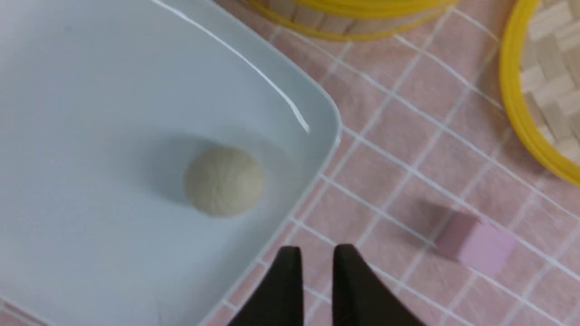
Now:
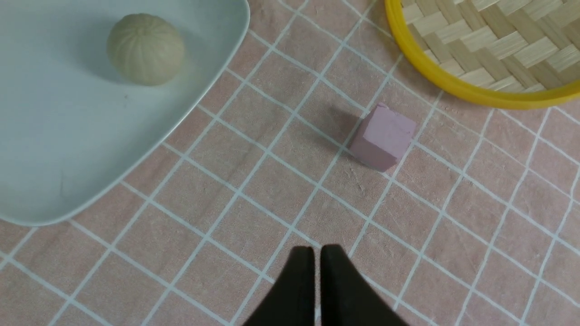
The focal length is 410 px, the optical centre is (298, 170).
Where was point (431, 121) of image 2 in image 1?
[531, 208]
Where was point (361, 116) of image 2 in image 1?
[453, 206]
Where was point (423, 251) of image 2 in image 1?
out of view
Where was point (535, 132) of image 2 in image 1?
out of view
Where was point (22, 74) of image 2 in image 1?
[104, 208]
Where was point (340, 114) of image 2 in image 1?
[432, 209]
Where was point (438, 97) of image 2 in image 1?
[543, 175]
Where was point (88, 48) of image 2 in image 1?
[164, 169]
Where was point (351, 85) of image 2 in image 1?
[446, 173]
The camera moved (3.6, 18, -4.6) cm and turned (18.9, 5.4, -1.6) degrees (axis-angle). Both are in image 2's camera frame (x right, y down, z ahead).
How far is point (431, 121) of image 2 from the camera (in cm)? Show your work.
Match in image 1: (531, 208)
Lens distortion: small
With the camera's turn undone = (531, 208) rotated by (-18.9, -5.4, 1.6) degrees = (497, 355)
Shift in y = 355 - 121 = 234 px
Pixels from centre = 355 - 170 = 185 px
Depth = (focal length * move down - pixels from centre * move ahead) / shift = (410 * 18 - 185 * (-4.6)) / 234 = (7380 - (-851)) / 234 = 8231 / 234 = 35.2 cm
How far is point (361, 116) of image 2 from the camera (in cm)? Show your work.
Match in image 1: (453, 206)
Lens distortion: small
With the camera's turn undone = (453, 206) rotated by (-18.9, -5.4, 1.6) degrees = (419, 353)
Shift in y = 353 - 116 = 237 px
Pixels from centre = 353 - 170 = 183 px
Depth = (focal length * move down - pixels from centre * move ahead) / shift = (410 * 18 - 183 * (-4.6)) / 237 = (7380 - (-841.8)) / 237 = 8221.8 / 237 = 34.7 cm
